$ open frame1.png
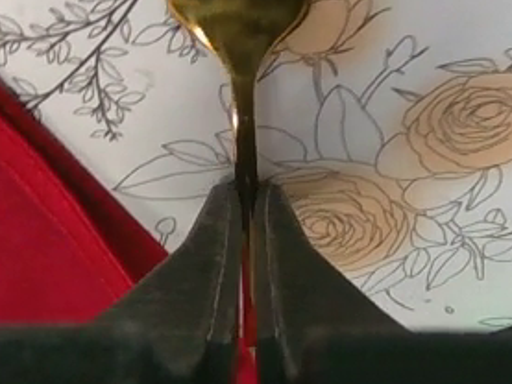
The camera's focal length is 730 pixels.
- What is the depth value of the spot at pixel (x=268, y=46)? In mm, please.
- approx. 117 mm
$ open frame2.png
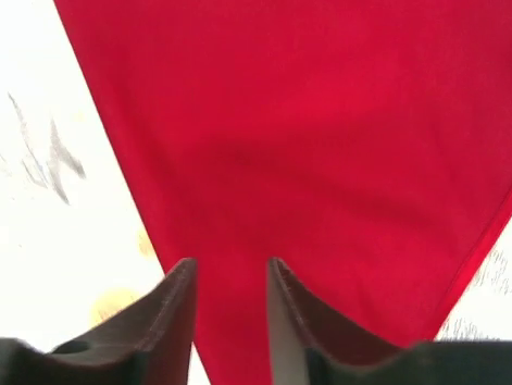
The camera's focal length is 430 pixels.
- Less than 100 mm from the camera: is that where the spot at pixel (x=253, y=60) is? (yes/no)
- no
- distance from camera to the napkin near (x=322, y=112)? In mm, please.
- approx. 224 mm
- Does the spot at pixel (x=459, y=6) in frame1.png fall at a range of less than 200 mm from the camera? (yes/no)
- yes
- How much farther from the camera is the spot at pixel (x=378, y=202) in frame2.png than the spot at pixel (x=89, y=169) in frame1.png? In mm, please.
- 82 mm
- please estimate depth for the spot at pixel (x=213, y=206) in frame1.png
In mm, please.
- approx. 131 mm
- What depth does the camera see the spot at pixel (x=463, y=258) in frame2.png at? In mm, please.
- approx. 229 mm
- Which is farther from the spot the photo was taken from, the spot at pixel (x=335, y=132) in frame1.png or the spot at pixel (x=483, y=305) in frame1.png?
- the spot at pixel (x=483, y=305) in frame1.png
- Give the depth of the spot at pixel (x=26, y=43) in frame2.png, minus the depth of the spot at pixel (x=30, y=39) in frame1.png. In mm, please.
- 109 mm
